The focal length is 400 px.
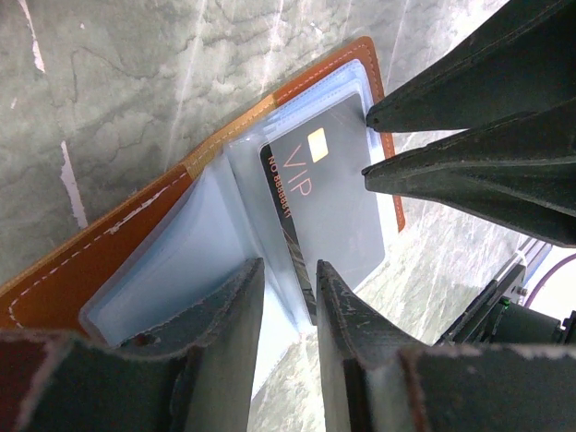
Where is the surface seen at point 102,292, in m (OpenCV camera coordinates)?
(-0.051, 0.021, 0.111)

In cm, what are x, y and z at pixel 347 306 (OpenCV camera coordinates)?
(1.4, 2.2, 9.5)

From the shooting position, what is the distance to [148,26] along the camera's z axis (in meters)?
0.107

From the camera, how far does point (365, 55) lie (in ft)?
0.561

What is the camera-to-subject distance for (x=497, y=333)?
15.92 inches

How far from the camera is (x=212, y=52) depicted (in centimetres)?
12.1

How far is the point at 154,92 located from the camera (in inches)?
4.41

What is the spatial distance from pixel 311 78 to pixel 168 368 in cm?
12.7

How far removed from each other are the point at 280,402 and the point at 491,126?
0.509 ft

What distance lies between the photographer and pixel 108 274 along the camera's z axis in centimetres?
11.2

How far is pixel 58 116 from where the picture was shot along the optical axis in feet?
0.319

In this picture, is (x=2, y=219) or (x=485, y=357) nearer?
(x=485, y=357)

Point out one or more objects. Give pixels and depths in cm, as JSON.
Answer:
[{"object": "card holder", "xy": [44, 295], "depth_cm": 10.2}]

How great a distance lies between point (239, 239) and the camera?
5.46 inches

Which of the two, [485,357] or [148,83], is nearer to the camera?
[485,357]

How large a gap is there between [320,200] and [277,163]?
0.028m

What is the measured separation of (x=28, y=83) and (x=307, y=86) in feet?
0.298

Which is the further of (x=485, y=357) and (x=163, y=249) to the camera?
(x=163, y=249)
